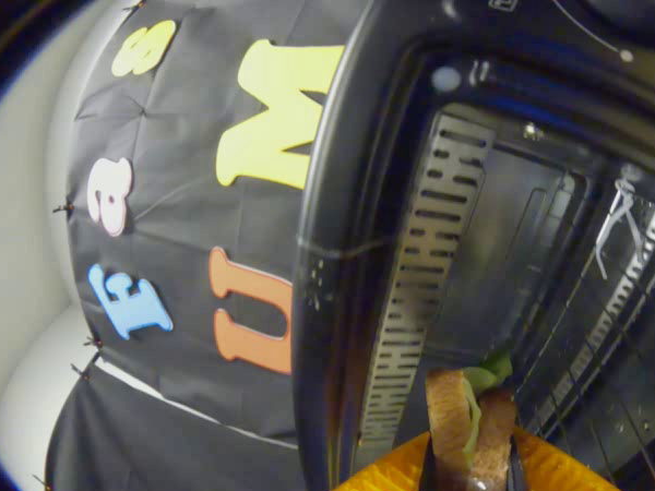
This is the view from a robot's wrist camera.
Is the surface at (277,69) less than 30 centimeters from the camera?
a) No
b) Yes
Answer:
a
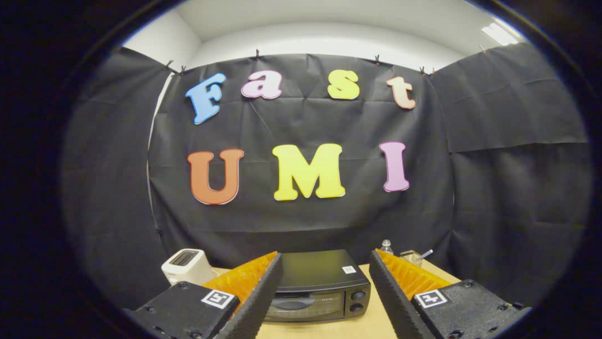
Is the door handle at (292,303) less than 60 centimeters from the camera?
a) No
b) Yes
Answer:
b
